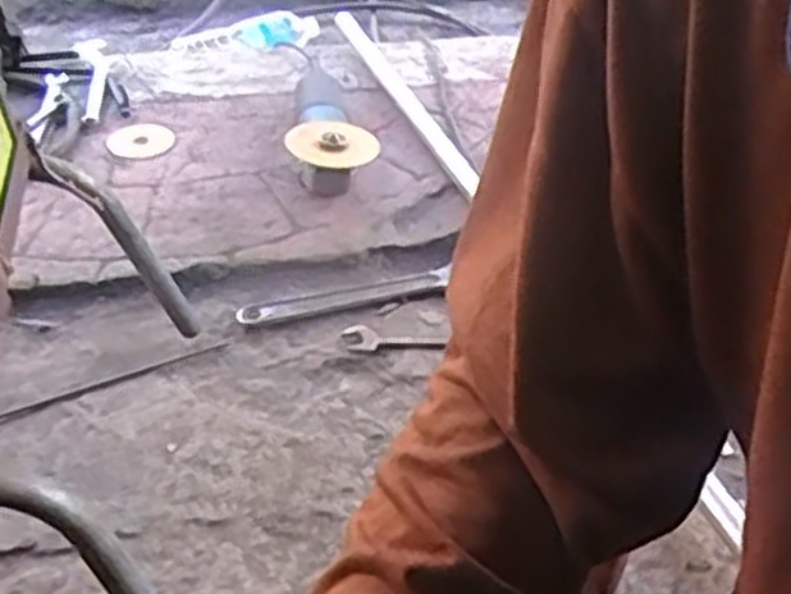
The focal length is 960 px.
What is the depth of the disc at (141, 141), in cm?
114.7
